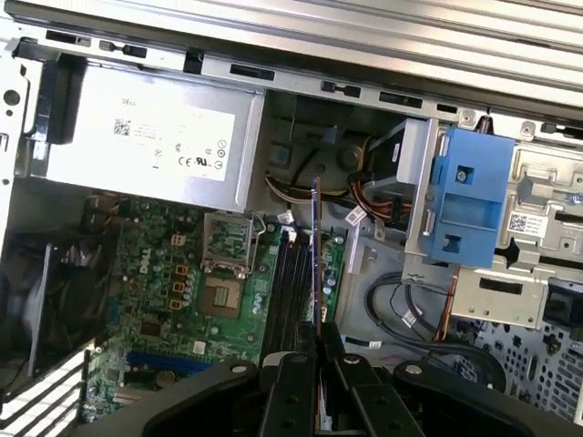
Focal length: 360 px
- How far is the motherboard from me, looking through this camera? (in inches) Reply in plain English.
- Close to 14.8in.
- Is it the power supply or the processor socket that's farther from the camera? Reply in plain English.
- Farther: the processor socket
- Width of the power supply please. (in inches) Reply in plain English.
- About 2.9in.
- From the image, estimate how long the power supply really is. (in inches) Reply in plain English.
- 4.5in end to end.
